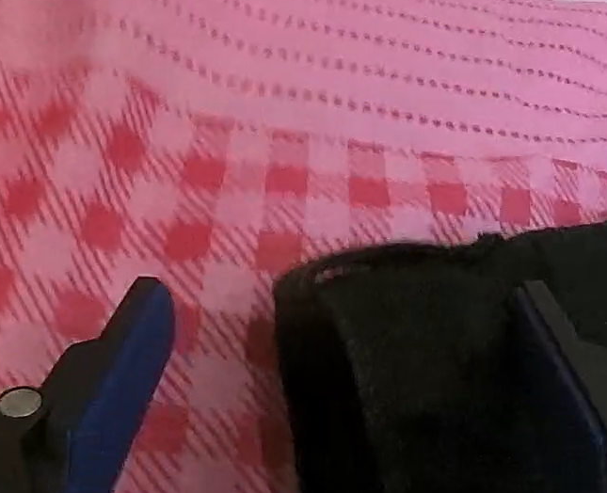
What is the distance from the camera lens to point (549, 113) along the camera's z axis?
0.229m

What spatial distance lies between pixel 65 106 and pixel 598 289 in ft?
0.540

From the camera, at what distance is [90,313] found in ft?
0.475

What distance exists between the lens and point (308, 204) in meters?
0.179

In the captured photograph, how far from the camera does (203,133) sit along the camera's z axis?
18.3 cm

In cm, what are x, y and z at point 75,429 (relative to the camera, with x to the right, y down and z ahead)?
(-3.2, 2.7, 7.5)

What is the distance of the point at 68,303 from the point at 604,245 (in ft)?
0.484

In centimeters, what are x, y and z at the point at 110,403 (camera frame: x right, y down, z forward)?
(-3.0, 2.6, 8.6)

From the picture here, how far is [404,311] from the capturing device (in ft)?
0.378

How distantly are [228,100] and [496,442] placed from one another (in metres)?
0.139

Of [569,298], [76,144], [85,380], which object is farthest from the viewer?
[76,144]

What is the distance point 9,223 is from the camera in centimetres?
14.8

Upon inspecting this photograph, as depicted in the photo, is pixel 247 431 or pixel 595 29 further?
pixel 595 29

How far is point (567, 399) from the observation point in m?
0.083

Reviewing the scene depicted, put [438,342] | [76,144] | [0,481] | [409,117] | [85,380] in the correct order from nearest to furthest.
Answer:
[0,481] → [85,380] → [438,342] → [76,144] → [409,117]

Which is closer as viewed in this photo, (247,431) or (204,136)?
(247,431)

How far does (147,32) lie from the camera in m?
0.189

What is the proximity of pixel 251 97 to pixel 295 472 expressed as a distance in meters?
0.125

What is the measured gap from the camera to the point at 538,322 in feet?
0.322

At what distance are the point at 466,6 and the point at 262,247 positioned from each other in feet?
0.565

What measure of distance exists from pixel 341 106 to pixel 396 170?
32 millimetres

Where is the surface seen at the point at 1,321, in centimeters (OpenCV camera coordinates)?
(-7.8, 2.3, 13.5)

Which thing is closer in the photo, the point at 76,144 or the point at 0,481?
the point at 0,481
